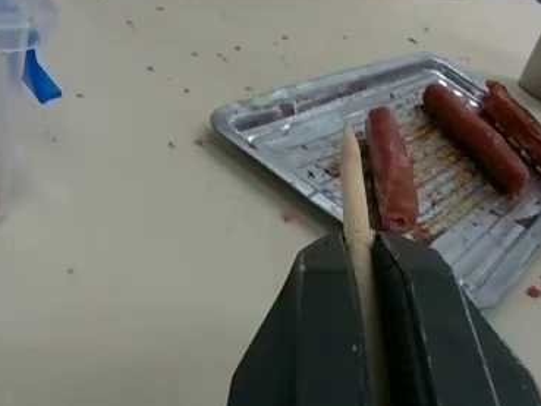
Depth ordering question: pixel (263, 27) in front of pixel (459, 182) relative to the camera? No
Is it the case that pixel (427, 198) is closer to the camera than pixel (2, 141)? No
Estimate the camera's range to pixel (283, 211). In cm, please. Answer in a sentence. Pixel (283, 211) lies at roughly 22.6 centimetres from the camera.
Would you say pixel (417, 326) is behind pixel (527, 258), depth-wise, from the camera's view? No
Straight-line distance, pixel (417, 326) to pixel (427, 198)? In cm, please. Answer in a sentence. In the real scene, pixel (417, 326) and pixel (427, 198) are separated by 20.6 centimetres, point to point.
